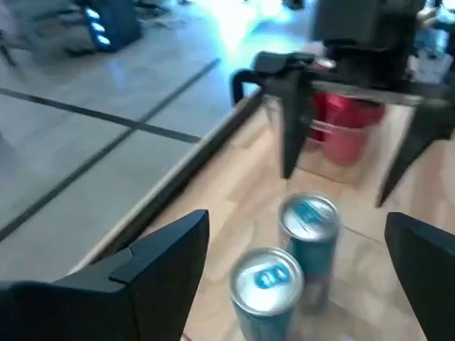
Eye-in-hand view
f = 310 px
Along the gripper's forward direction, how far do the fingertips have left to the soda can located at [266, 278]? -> 84 mm
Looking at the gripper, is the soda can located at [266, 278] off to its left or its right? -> left
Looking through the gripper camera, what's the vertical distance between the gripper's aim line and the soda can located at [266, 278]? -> down by 90 mm
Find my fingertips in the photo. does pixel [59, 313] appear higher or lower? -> lower
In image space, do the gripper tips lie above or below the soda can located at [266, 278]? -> above
